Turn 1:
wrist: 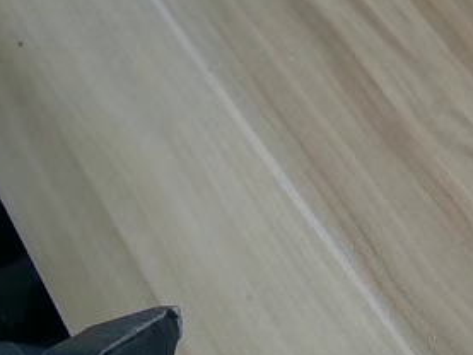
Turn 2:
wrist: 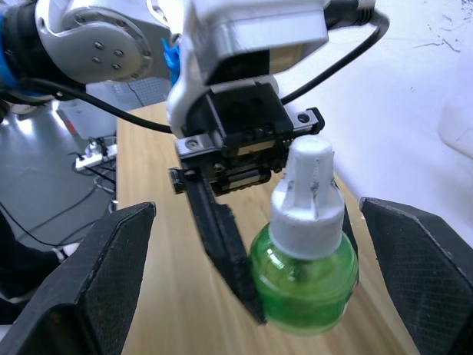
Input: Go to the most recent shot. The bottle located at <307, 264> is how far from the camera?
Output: About 0.099 metres
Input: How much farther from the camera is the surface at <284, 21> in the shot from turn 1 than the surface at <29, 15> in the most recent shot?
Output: 0.105 metres
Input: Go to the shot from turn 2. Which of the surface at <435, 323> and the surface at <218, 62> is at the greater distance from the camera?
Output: The surface at <218, 62>
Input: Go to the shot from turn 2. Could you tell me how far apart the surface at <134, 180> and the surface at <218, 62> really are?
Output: About 0.376 metres
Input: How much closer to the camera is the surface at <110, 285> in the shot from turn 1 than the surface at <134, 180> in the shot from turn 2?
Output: 0.196 metres
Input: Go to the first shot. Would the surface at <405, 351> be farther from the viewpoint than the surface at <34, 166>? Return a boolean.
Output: False
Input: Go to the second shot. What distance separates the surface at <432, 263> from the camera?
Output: About 0.067 metres
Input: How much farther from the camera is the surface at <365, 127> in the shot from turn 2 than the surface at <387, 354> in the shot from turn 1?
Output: 0.112 metres
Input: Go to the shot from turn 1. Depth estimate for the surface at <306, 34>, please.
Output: About 0.282 metres
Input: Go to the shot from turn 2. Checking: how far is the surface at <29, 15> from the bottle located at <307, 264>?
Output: About 0.216 metres
